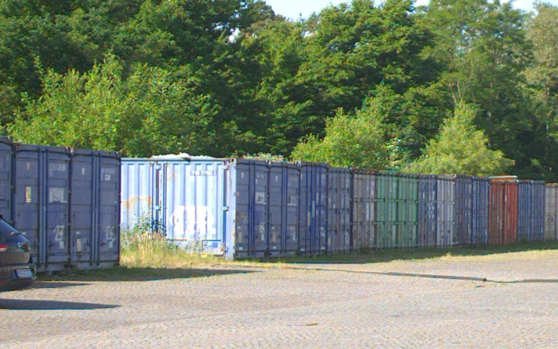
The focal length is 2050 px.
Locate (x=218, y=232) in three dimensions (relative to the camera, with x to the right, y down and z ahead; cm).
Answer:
(-151, 145, 5163)

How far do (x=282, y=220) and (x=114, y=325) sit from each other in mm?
26622

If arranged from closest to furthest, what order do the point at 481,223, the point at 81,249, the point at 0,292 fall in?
the point at 0,292, the point at 81,249, the point at 481,223

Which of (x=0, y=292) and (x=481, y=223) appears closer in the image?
(x=0, y=292)

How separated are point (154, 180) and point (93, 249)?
993 centimetres

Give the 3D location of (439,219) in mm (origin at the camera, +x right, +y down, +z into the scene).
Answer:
(5346, 1482, 68053)

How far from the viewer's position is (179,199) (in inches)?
2049

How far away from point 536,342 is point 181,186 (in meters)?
28.3

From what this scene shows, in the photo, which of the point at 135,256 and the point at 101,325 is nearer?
the point at 101,325

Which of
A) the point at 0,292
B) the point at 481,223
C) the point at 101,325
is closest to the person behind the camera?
the point at 101,325

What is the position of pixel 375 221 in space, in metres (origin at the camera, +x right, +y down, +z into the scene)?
(2.89, 1.40, 61.35)

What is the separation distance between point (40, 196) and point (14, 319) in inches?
504

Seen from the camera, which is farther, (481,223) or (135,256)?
(481,223)

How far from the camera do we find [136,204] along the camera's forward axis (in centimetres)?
4453

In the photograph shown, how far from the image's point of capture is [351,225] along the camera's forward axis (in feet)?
194

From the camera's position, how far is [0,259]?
95.2 ft

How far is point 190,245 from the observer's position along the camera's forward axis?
51799mm

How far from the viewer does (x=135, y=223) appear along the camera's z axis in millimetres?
44501

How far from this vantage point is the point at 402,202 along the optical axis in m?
64.0

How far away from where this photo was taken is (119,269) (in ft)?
143

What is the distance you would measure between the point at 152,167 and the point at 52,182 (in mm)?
11722

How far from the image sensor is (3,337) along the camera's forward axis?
24510 mm

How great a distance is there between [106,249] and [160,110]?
64.2ft
